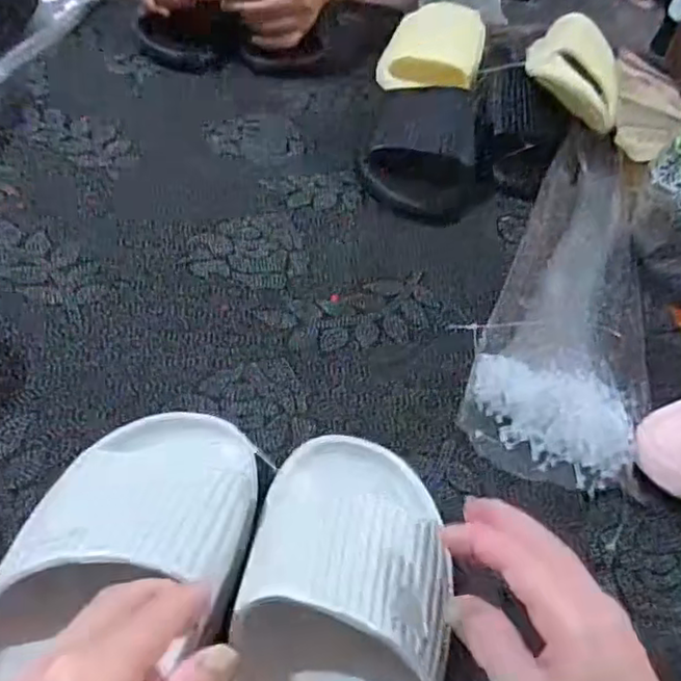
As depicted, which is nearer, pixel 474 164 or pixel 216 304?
pixel 216 304

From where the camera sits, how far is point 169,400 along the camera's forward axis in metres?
0.452

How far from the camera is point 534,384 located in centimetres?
47.4

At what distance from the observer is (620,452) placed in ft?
1.471

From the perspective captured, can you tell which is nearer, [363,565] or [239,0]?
[363,565]

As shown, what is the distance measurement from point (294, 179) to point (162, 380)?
0.258 m

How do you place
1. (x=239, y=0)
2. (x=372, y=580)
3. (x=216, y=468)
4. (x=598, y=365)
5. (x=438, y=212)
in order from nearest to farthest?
(x=372, y=580) → (x=216, y=468) → (x=598, y=365) → (x=438, y=212) → (x=239, y=0)

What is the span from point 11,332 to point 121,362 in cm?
7.9

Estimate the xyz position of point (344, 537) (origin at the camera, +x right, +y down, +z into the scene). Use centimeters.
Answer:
(0.2, 9.9, 34.3)

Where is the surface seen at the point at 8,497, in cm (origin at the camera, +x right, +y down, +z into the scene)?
(-18.9, 9.0, 39.0)

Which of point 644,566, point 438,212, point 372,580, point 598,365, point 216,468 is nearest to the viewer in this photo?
point 372,580

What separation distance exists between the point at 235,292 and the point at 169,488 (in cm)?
20.5

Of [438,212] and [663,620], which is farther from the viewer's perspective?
[438,212]

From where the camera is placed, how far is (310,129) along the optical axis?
0.683 metres

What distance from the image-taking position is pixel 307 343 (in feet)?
1.656

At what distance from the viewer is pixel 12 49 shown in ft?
2.236

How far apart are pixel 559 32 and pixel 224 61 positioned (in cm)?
35.9

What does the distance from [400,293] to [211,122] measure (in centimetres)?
28.5

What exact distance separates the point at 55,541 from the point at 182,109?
49.3 cm

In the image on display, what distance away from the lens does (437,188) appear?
623 millimetres

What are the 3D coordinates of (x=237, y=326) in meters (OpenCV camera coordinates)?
(-0.077, -0.010, 0.507)

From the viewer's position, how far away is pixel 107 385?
17.89 inches

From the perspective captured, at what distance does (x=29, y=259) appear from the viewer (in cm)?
51.8
